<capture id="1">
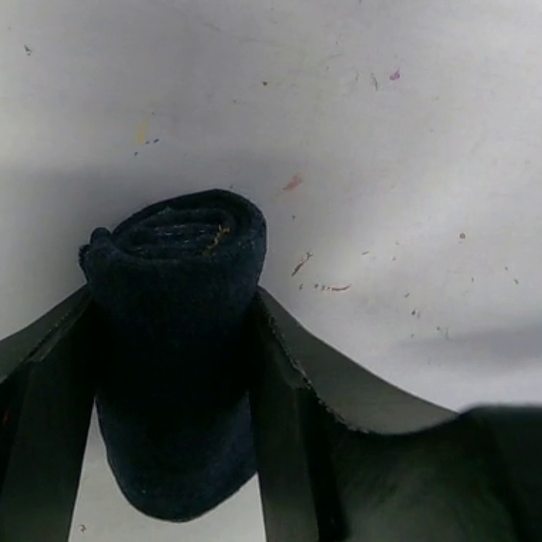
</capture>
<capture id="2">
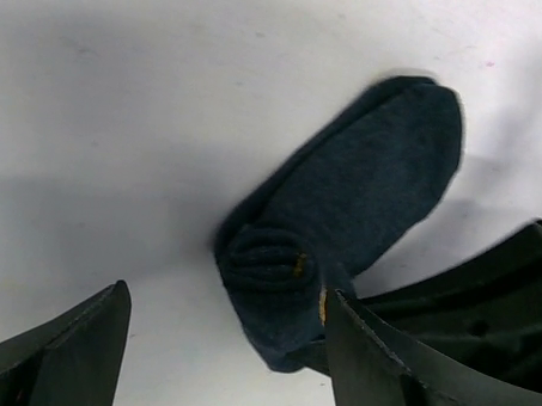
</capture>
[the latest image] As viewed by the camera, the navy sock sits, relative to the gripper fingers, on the right.
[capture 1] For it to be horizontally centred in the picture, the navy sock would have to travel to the right.
